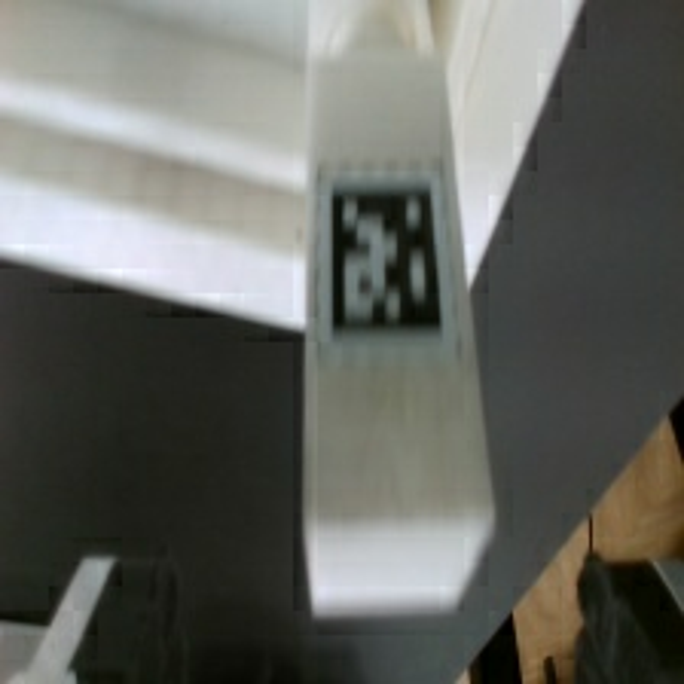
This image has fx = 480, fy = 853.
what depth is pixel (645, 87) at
6 in
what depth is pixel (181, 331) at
8 in
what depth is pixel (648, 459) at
68 in
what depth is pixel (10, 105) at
5 in
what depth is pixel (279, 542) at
12 in
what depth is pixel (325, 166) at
4 in
